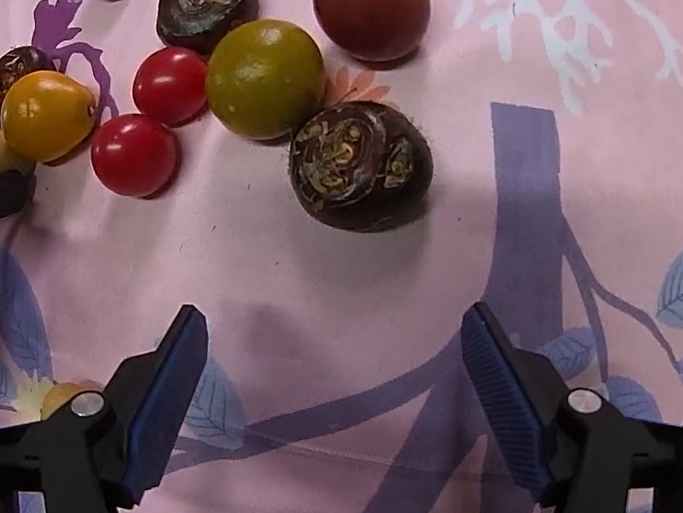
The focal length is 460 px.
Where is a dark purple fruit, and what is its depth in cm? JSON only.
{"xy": [361, 167], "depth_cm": 13.0}
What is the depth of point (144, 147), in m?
0.143
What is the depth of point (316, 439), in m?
0.129
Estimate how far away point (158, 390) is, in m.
0.082
